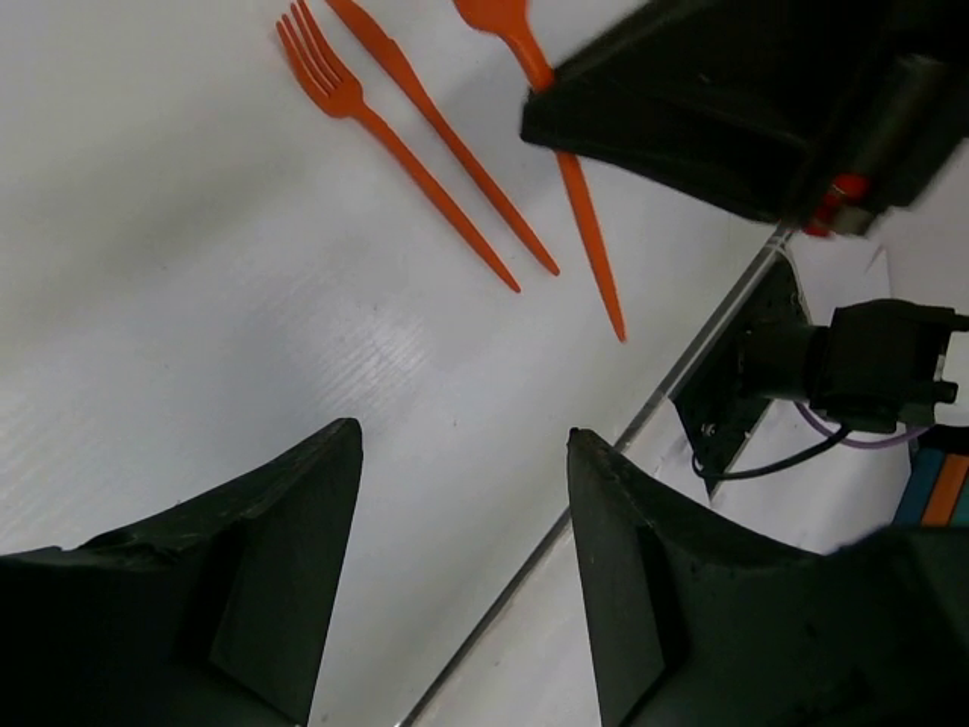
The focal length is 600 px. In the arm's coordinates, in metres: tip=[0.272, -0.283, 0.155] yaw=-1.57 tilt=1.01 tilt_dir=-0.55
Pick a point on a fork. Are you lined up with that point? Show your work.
Fork: at (327, 82)
Where the gripper would land, going straight down: (265, 387)
Offset right in the image ≈ 0.027 m
Offset up in the image ≈ 0.134 m
Image right, in the arm's axes = (cos(yaw), sin(yaw)) = (cos(-1.57), sin(-1.57)) = (0.001, -1.000)
Image up, in the arm's axes = (-sin(yaw), cos(yaw)) = (1.000, 0.001)
Move = offset right × image right + offset up × image up = 0.027 × (0.001, -1.000) + 0.134 × (1.000, 0.001) = (0.134, -0.027) m
Target = tip + move = (0.272, -0.283) + (0.134, -0.027) = (0.406, -0.310) m
Distance to move = √(0.134² + (-0.027)²) = 0.137 m
Lined up (within 0.02 m)? 0.137 ≥ 0.02, so no
